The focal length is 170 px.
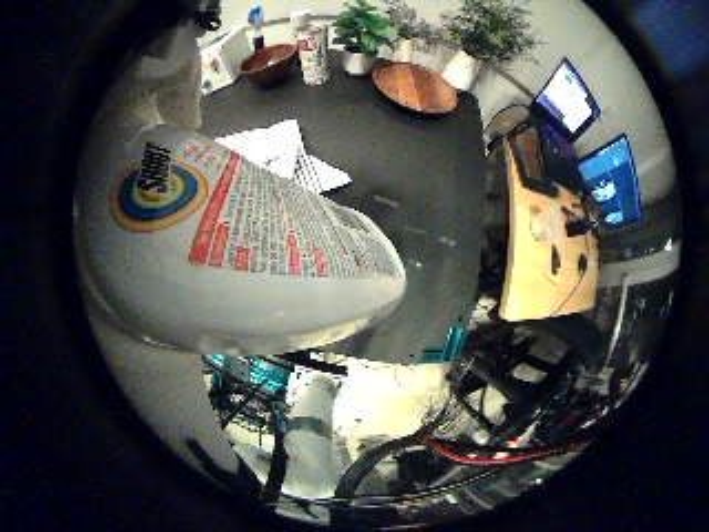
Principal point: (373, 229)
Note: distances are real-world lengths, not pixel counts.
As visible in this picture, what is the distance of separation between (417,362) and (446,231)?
0.968ft

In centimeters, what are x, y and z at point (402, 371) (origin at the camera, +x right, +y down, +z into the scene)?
(20.4, 116.7, 104.8)

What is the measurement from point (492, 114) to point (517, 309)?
79.6 centimetres

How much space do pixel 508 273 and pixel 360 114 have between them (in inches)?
23.58

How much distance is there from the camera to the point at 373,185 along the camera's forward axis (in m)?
0.341

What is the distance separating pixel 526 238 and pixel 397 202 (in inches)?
17.35

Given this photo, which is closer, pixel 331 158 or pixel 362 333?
pixel 362 333

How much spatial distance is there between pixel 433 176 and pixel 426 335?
0.357 meters

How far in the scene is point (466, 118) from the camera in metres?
0.443

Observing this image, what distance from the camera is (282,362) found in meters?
0.312

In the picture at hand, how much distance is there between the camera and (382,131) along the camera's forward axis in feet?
1.222

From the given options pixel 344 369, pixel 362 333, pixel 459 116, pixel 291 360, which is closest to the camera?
pixel 362 333

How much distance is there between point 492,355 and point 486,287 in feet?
2.432

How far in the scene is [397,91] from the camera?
0.370 m

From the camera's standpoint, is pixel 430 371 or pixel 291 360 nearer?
pixel 291 360

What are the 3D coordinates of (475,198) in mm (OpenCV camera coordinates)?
(251, -70, 381)

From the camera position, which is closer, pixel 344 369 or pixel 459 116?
pixel 344 369

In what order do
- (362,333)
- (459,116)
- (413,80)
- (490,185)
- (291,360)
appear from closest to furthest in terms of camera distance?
(362,333)
(291,360)
(413,80)
(459,116)
(490,185)

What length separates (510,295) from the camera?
36.2 centimetres

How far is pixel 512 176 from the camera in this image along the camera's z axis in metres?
0.447

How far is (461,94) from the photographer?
1.576ft

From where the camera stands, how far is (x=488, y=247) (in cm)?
116.3

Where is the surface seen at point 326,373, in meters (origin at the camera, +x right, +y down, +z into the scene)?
(-0.125, 0.370, 0.316)
